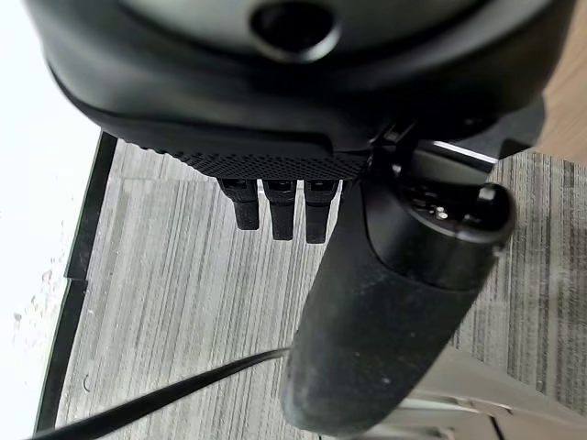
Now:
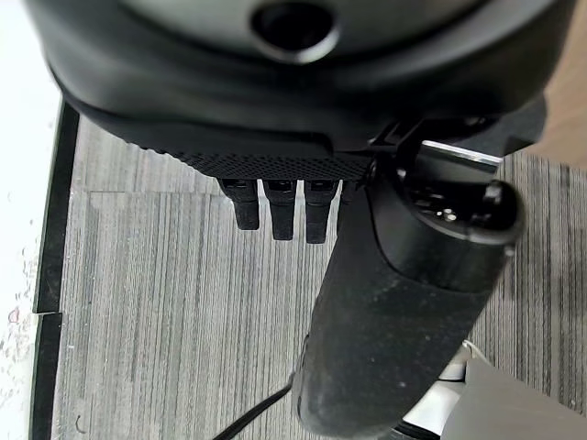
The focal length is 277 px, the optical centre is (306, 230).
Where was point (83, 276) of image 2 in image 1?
[109, 250]
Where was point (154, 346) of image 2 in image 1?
[158, 317]
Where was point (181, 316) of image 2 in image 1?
[184, 292]
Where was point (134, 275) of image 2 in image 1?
[150, 252]
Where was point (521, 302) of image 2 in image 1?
[515, 303]
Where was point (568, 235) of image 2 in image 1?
[571, 236]
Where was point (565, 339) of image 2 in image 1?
[564, 348]
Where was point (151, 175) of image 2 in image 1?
[174, 166]
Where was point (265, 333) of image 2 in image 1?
[256, 313]
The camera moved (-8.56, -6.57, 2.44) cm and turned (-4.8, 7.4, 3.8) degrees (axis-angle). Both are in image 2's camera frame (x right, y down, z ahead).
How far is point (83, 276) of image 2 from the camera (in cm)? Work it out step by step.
Same point in image 1: (109, 250)
Lens distortion: small
With the camera's turn undone = (109, 250) rotated by (4.8, -7.4, -3.8) degrees = (52, 243)
Shift in y = 243 - 276 = -33 px
Pixels from centre = 243 - 230 = 13 px
Depth = (focal length * move down - pixels from centre * move ahead) / shift = (277 * (-6.57) - 13 * 2.44) / (-33) = (-1819.89 - 31.72) / (-33) = -1851.61 / (-33) = 56.1 cm
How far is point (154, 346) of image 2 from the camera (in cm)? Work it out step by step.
Same point in image 1: (158, 317)
Lens distortion: small
With the camera's turn undone = (158, 317) rotated by (4.8, -7.4, -3.8) degrees = (119, 309)
Shift in y = 309 - 346 = -37 px
Pixels from centre = 309 - 230 = 79 px
Depth = (focal length * move down - pixels from centre * move ahead) / shift = (277 * (-6.57) - 79 * 2.44) / (-37) = (-1819.89 - 192.76) / (-37) = -2012.65 / (-37) = 54.4 cm
